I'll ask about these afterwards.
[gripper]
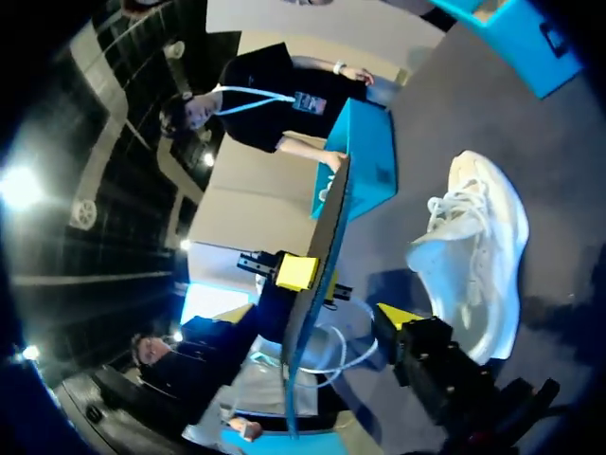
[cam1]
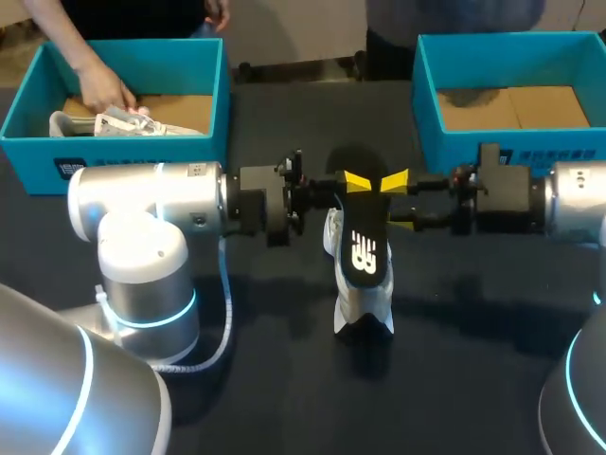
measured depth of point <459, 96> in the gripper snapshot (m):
0.24
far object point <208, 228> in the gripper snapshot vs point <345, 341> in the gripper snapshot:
point <208, 228> in the gripper snapshot
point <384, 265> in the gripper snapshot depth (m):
0.48
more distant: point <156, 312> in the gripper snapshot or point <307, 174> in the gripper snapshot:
point <156, 312> in the gripper snapshot
